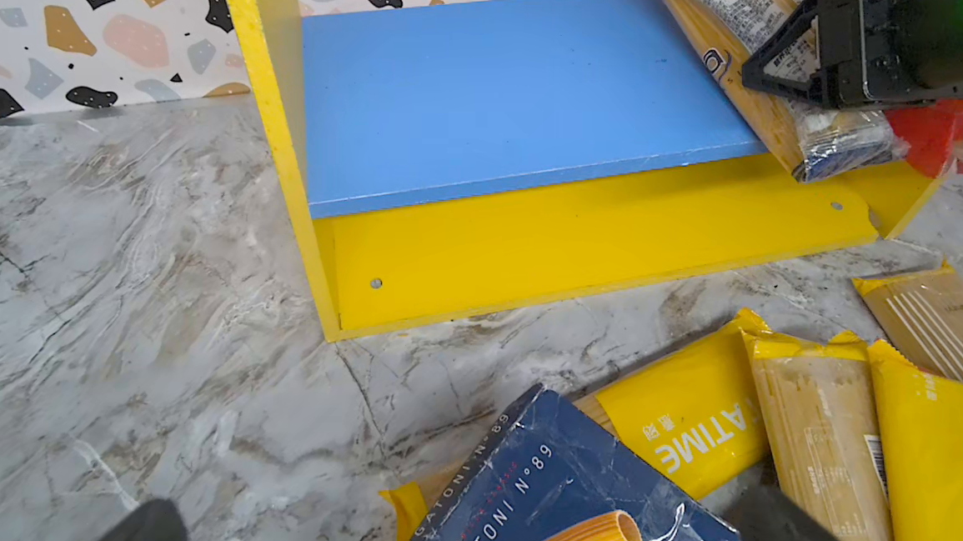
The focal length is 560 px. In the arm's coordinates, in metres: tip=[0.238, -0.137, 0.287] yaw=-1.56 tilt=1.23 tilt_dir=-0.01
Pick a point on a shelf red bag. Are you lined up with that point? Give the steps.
Shelf red bag: at (957, 132)
Going straight down, the gripper lands: below the image
Error right in the image: about 0.308 m
Error up in the image: about 0.237 m
Image right, in the arm's axes = (cos(yaw), sin(yaw)) = (cos(-1.56), sin(-1.56)) = (0.011, -1.000)
Image up, in the arm's axes = (-sin(yaw), cos(yaw)) = (1.000, 0.011)
Move = error right * image right + error up * image up = 0.308 * (0.011, -1.000) + 0.237 * (1.000, 0.011) = (0.240, -0.305) m
Goal = tip + move = (0.238, -0.137) + (0.240, -0.305) = (0.478, -0.442) m
Length of the move = sqrt(0.240^2 + (-0.305)^2) = 0.388 m
Lined up (within 0.02 m)? 0.388 >= 0.02, so no
